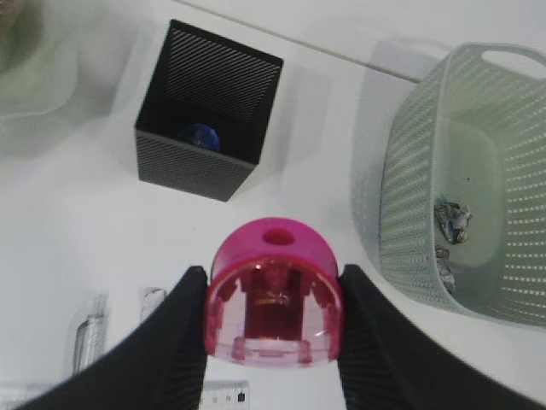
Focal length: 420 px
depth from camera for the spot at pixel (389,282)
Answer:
358 mm
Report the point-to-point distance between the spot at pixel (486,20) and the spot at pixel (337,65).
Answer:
204 mm
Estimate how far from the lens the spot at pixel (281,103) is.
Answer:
375 mm
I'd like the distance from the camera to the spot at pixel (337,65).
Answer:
401 mm
